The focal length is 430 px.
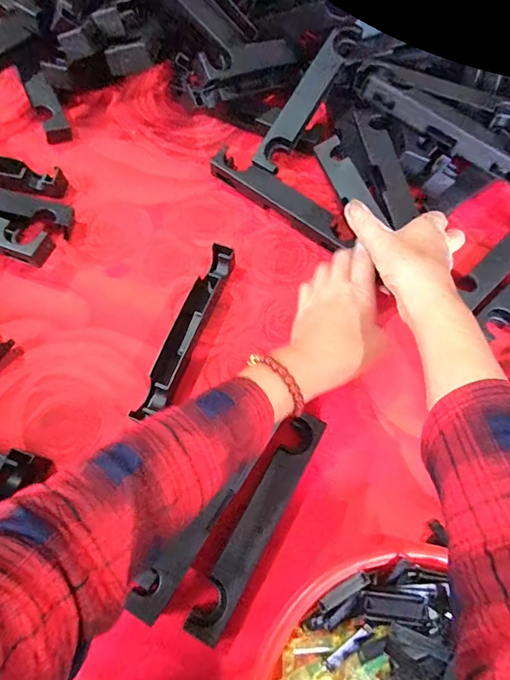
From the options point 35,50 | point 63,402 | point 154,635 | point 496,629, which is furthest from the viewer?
point 35,50

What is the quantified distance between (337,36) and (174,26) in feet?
0.625

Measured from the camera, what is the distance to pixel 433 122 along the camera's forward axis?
0.469m

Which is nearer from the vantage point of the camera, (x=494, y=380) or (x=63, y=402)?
(x=494, y=380)

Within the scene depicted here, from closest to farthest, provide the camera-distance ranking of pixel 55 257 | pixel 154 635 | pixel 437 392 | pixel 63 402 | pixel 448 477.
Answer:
1. pixel 448 477
2. pixel 437 392
3. pixel 154 635
4. pixel 63 402
5. pixel 55 257

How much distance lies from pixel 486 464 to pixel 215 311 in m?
0.286

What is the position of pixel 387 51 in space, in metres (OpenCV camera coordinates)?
(0.162, -0.355, 0.527)

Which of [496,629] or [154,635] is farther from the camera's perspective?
[154,635]

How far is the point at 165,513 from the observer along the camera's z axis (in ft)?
0.867

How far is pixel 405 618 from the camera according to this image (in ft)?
1.083

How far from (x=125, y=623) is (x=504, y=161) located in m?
0.563

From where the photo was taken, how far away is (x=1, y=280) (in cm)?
44.7

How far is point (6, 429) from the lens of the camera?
401 millimetres

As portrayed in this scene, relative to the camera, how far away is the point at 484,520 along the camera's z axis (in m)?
0.242

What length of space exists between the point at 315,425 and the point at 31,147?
1.548 feet

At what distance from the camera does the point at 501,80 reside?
0.513 meters

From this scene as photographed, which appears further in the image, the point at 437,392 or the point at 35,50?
the point at 35,50

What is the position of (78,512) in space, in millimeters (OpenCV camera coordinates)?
(-99, 97, 241)

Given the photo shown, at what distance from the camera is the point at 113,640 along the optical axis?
34.1 cm

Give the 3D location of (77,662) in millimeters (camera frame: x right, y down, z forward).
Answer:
(-92, 167, 222)

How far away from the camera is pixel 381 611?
335mm

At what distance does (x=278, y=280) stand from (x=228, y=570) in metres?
0.282

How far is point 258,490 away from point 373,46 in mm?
533
